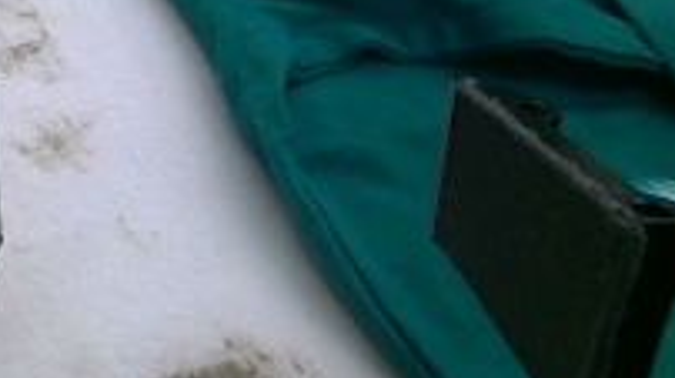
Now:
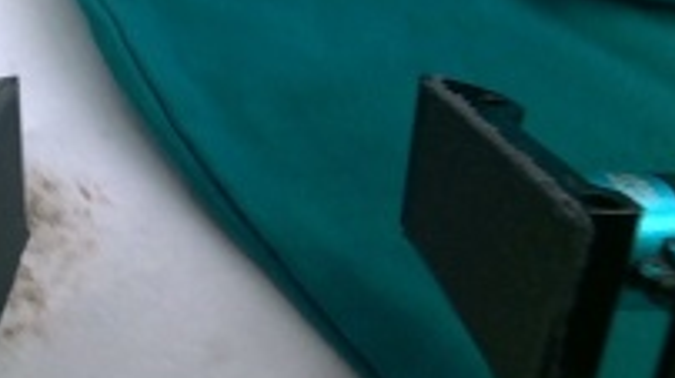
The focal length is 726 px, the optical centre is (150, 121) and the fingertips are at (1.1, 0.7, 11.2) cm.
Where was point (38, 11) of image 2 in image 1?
[237, 201]
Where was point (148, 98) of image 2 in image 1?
[356, 281]
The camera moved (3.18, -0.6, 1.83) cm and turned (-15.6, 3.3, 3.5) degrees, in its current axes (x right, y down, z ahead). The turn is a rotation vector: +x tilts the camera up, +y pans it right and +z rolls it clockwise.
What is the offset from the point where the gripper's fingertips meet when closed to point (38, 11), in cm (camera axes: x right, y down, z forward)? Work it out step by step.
Same point in image 1: (237, 201)
Lens distortion: small
With the camera's turn undone = (237, 201) rotated by (15.6, -3.3, -3.5) degrees = (194, -2)
Disparity in x = 194 - 38 = 156 px
Pixels from centre = 194 - 150 = 44 px
Depth = (focal length * move right - pixels from centre * move ahead) / disparity = (726 * 3.18 - 44 * 1.83) / 156 = (2308.68 - 80.52) / 156 = 2228.16 / 156 = 14.3 cm
Right of the camera = (x - centre x) * depth / focal length = (38 - 150) * 14.3 / 726 = -2.2 cm
Down from the camera = (y - centre y) * depth / focal length = (11 - 121) * 14.3 / 726 = -2.2 cm
Offset = (right, down, depth) - fingertips = (-2.2, -2.2, 14.3) - (1.1, 0.7, 11.2) = (-3.3, -2.9, 3.1) cm
Between the fingers? no
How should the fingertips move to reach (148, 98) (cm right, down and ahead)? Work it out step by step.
Same point in image 1: (356, 281)
Lens distortion: small
With the camera's turn undone = (356, 281) rotated by (15.6, -3.3, -3.5) degrees = (311, 69)
Disparity in x = 311 - 148 = 163 px
Pixels from centre = 311 - 150 = 161 px
Depth = (focal length * move right - pixels from centre * move ahead) / disparity = (726 * 3.18 - 161 * 1.83) / 163 = (2308.68 - 294.63) / 163 = 2014.05 / 163 = 12.4 cm
Right of the camera = (x - centre x) * depth / focal length = (148 - 150) * 12.4 / 726 = 0.0 cm
Down from the camera = (y - centre y) * depth / focal length = (98 - 121) * 12.4 / 726 = -0.4 cm
Offset = (right, down, depth) - fingertips = (0.0, -0.4, 12.4) - (1.1, 0.7, 11.2) = (-1.1, -1.1, 1.2) cm
Between the fingers? maybe
